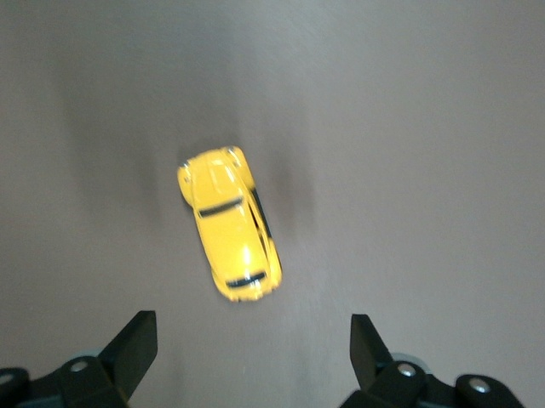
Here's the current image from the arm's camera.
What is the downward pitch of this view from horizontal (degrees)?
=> 85
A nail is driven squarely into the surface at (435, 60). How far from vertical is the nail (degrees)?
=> 0
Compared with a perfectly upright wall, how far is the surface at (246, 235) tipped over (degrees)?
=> 83
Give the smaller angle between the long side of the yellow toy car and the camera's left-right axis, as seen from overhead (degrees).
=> 70
